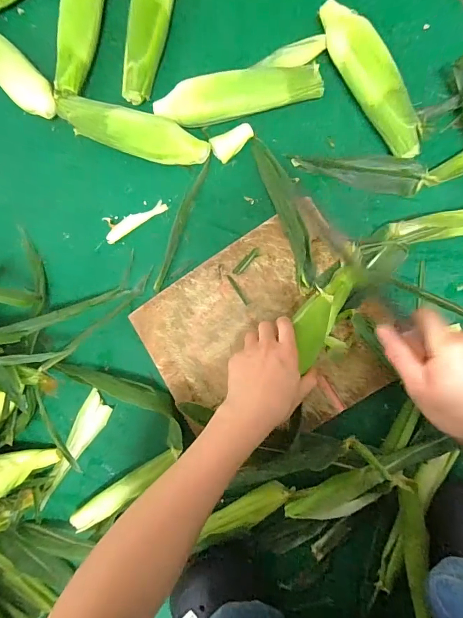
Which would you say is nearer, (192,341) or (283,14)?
(192,341)

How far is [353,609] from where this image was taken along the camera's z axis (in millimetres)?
448

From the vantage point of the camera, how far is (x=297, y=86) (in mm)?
494

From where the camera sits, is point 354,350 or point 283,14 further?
point 283,14

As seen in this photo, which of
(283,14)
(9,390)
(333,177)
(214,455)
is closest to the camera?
(214,455)

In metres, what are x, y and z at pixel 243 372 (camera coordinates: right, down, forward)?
(0.013, 0.068, 0.398)

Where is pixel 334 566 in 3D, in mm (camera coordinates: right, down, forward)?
(126, 316, 460)

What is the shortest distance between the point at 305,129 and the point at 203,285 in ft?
0.848

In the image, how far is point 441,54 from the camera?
1.624 feet

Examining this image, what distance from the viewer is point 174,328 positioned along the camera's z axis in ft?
1.664

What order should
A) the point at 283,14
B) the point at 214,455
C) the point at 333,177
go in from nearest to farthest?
1. the point at 214,455
2. the point at 333,177
3. the point at 283,14

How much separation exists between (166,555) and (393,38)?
2.187 feet

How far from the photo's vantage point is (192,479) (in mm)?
315

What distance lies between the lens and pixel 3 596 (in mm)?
518

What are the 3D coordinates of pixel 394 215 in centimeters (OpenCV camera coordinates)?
(21.7, -12.5, 49.8)

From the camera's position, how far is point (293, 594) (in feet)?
1.512

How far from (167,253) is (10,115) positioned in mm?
343

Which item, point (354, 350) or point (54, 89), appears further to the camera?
point (54, 89)

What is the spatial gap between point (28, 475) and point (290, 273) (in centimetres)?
44.6

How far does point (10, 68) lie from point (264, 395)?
59.3 centimetres

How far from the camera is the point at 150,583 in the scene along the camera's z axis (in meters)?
0.280

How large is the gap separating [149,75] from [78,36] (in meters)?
0.111

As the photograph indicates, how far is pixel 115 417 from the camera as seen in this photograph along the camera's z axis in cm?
52.0
